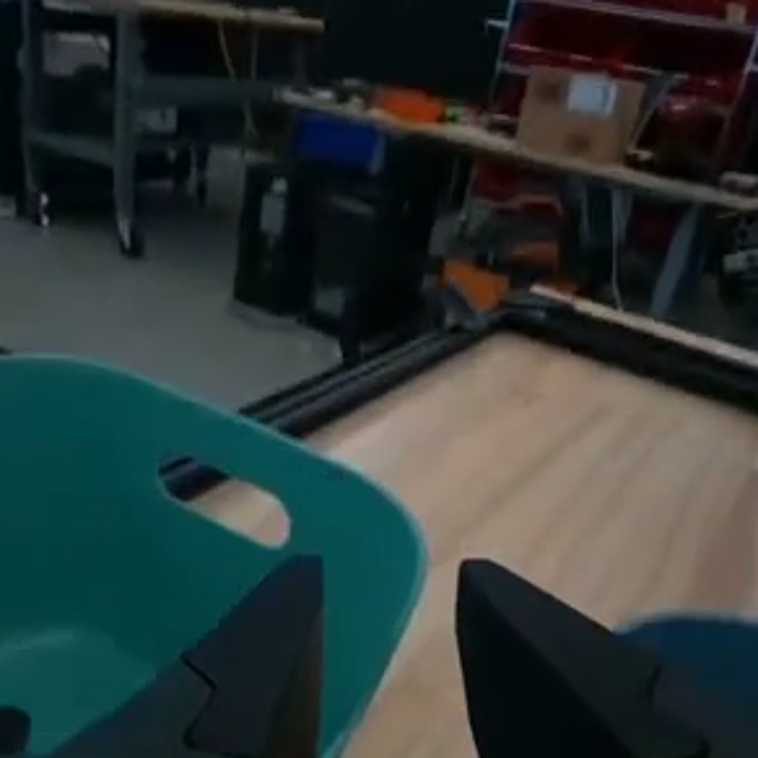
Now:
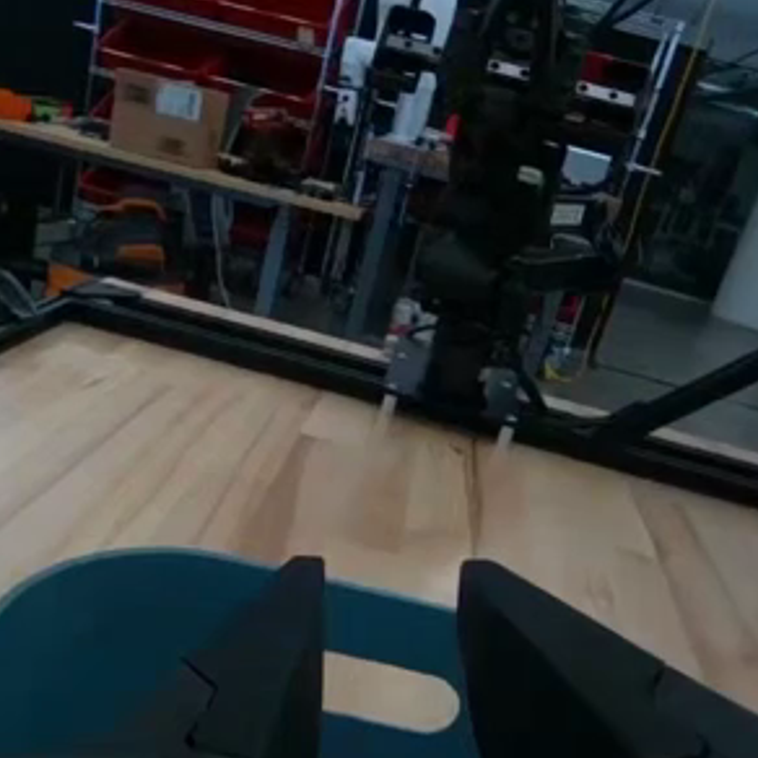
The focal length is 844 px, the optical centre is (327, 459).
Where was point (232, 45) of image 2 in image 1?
[649, 29]
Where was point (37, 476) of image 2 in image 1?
[493, 489]
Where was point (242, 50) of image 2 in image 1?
[660, 33]
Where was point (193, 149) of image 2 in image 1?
[601, 144]
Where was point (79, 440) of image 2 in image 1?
[527, 455]
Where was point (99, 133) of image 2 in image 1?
[506, 132]
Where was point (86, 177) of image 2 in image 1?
[483, 174]
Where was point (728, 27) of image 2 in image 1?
out of view
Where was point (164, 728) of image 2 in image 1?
on the gripper
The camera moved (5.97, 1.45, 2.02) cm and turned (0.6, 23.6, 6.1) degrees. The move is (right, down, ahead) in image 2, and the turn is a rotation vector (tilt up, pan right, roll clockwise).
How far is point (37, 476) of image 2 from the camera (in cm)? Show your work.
Match in image 1: (493, 489)
Lens distortion: small
Without the rotation = (493, 489) rotated by (-0.6, -23.6, -6.1) degrees = (144, 499)
Disparity in x = 144 - 37 = 107 px
Pixels from centre = 144 - 327 = -183 px
Depth = (focal length * move right - pixels from centre * move ahead) / disparity = (844 * 5.97 - (-183) * 2.02) / 107 = (5038.68 - (-369.66)) / 107 = 5408.34 / 107 = 50.5 cm
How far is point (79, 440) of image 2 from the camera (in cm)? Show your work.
Match in image 1: (527, 455)
Lens distortion: small
Without the rotation = (527, 455) rotated by (-0.6, -23.6, -6.1) degrees = (174, 462)
Disparity in x = 174 - 79 = 95 px
Pixels from centre = 174 - 327 = -153 px
Depth = (focal length * move right - pixels from centre * move ahead) / disparity = (844 * 5.97 - (-153) * 2.02) / 95 = (5038.68 - (-309.06)) / 95 = 5347.74 / 95 = 56.3 cm
